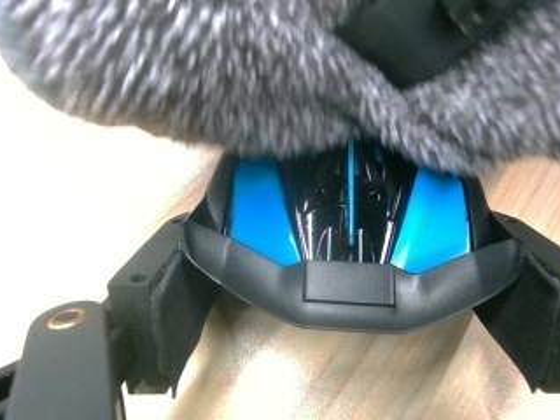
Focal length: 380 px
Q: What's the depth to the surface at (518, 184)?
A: About 11.9 cm
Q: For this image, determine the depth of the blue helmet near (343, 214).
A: About 7.6 cm
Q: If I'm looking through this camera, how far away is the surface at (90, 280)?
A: About 11.0 cm
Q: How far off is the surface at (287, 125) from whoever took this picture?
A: About 7.4 cm
